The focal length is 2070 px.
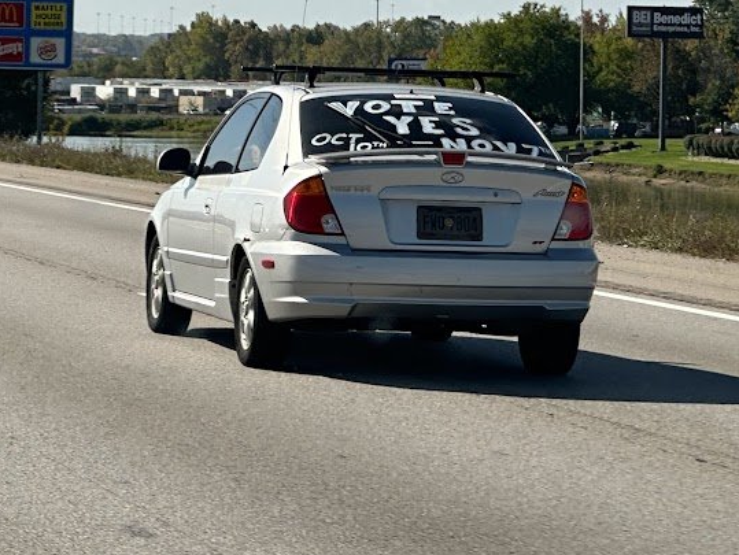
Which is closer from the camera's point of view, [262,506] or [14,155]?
[262,506]

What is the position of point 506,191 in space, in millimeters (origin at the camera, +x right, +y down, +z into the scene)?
(738, -465, 11107)

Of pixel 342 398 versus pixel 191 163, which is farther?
pixel 191 163

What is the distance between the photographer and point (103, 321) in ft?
47.4

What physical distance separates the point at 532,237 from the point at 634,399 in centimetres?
103

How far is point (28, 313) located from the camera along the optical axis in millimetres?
14958

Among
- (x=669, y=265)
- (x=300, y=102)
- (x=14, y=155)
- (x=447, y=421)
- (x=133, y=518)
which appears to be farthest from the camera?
(x=14, y=155)

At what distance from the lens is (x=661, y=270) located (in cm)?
1980

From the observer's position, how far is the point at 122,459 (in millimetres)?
8847

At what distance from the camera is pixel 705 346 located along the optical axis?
13686 millimetres

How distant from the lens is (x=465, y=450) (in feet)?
30.1

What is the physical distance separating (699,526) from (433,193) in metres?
3.82

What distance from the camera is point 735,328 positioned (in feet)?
48.4

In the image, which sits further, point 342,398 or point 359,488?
point 342,398

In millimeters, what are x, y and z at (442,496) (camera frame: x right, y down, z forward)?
(284, 856, 8068)

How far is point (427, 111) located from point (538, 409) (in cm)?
215

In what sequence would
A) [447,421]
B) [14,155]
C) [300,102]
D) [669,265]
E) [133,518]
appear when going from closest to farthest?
[133,518] < [447,421] < [300,102] < [669,265] < [14,155]

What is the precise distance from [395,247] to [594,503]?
330 cm

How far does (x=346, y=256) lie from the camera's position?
1093 cm

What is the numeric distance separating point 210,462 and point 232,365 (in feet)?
10.8

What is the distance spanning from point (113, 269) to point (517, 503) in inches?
445

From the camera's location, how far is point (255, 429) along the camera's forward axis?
9685 millimetres

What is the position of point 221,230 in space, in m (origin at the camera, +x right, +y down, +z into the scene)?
(-0.87, -0.28, 12.19)
